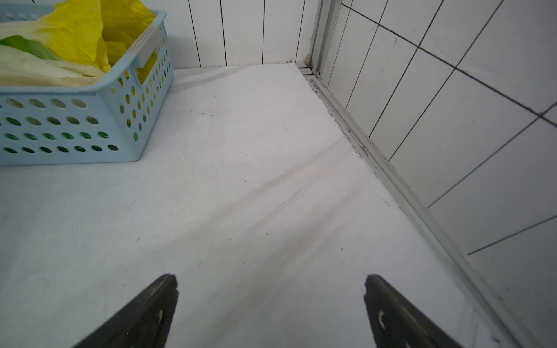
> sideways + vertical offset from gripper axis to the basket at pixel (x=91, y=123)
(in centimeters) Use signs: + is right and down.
(-15.9, -4.8)
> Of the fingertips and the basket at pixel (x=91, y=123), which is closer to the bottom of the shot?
the fingertips
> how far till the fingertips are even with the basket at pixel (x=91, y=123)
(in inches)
4.2
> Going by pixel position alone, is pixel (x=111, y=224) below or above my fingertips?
above
